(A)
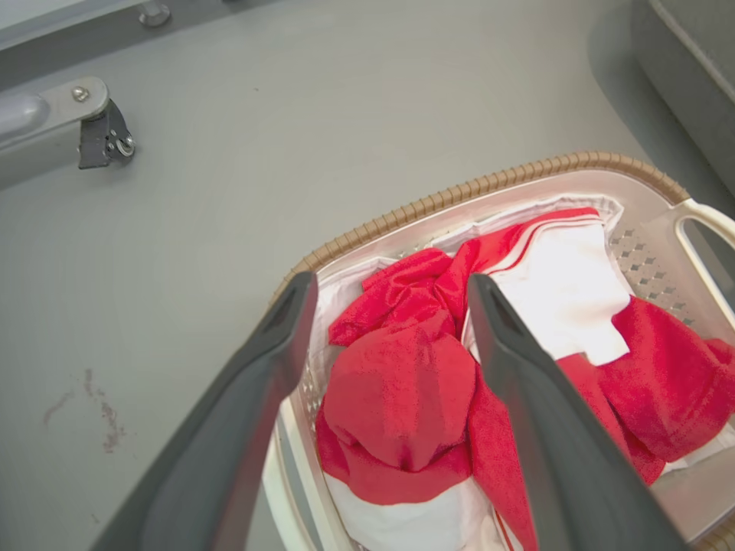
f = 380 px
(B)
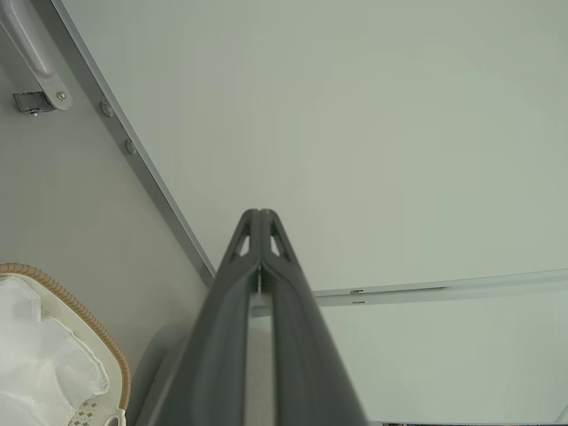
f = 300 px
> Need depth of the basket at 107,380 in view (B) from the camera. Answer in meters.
0.409m
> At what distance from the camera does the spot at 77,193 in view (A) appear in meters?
0.401m
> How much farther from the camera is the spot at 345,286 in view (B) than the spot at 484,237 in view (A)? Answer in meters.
0.599m
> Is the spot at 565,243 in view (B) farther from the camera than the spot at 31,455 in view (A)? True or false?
True
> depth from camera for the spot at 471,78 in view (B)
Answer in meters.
0.497m
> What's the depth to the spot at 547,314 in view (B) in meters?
0.849m
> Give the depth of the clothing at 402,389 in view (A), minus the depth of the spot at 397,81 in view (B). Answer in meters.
-0.327m
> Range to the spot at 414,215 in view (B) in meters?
0.688m
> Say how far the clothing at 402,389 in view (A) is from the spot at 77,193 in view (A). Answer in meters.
0.421m
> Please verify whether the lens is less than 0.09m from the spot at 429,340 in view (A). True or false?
False
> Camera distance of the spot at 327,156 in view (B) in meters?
0.618m
